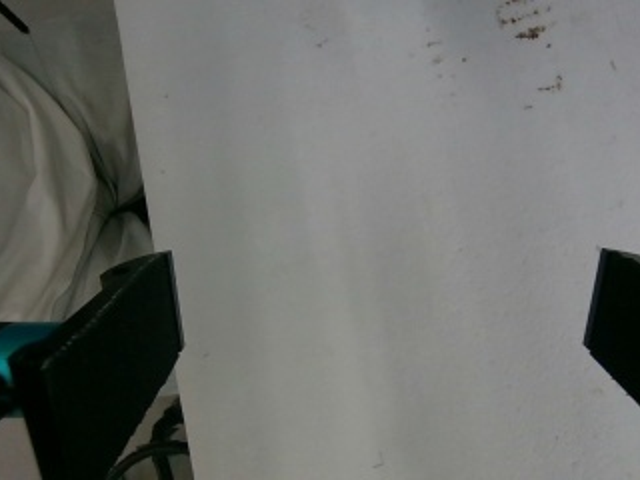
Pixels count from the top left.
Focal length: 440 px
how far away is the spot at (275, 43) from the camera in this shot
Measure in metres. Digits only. 0.262
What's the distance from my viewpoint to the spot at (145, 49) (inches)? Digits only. 10.8
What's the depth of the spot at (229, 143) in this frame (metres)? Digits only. 0.258
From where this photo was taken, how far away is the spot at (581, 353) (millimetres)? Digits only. 218
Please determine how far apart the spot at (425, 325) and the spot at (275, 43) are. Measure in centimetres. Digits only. 18.6
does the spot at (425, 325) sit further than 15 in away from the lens Nope.
